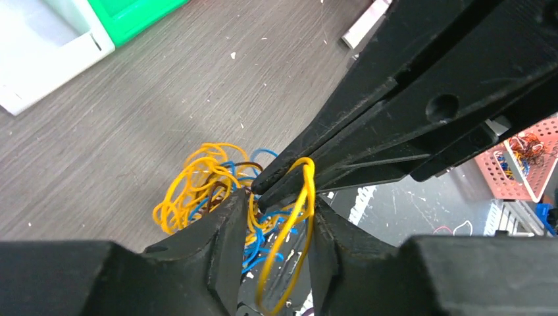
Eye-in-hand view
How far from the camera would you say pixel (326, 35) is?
0.514 m.
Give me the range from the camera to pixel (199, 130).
0.380 m.
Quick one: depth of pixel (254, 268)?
0.388 m.
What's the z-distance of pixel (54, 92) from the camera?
0.309 m.
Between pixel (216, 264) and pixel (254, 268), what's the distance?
0.333 m.
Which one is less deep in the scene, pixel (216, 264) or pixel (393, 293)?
Pixel (393, 293).
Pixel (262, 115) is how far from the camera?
0.428 m.
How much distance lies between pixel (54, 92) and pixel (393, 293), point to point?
0.387 m.
